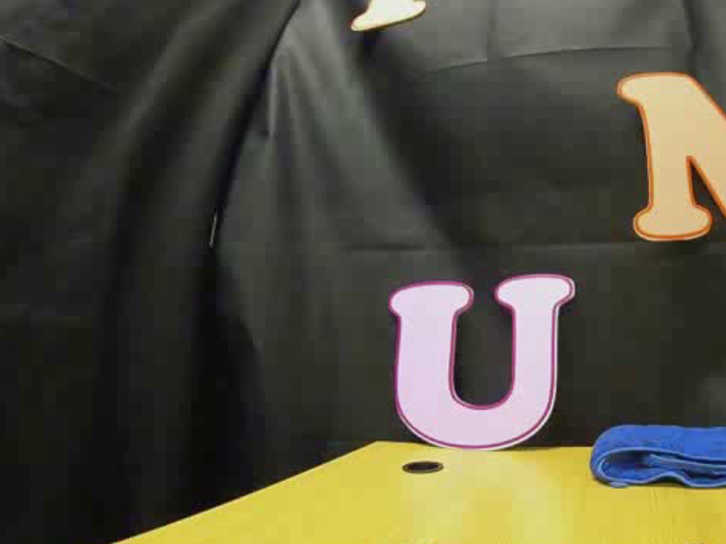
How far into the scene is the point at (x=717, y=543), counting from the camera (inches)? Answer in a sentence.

From the viewpoint of this photo, the point at (x=717, y=543) is 9.1 in away.

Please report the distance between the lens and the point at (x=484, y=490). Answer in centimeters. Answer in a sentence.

From the viewpoint of this photo, the point at (x=484, y=490) is 45.6 cm away.

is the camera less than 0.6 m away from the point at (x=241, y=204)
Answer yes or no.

no

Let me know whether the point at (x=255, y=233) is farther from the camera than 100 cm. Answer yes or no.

no

